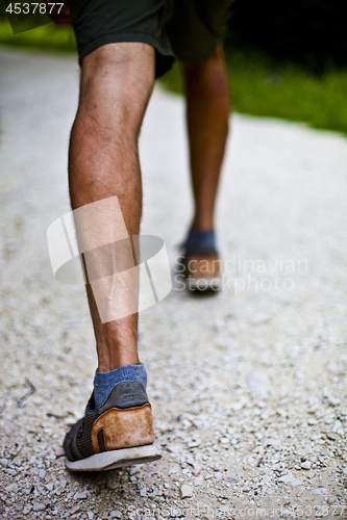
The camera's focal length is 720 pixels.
Input: the sneaker @ 113,432, width
A rough figure will do. Use a full sentence.
Output: A gripper closing on the sneaker @ 113,432 needs an opening of about 11 cm.
Input: Distance of the sneaker @ 113,432 relative to the grey ankle sock @ 116,378? A rough figure will do. Use a full sentence.
Output: Measured in 3D, the distance from the grey ankle sock @ 116,378 to the sneaker @ 113,432 is 8 cm.
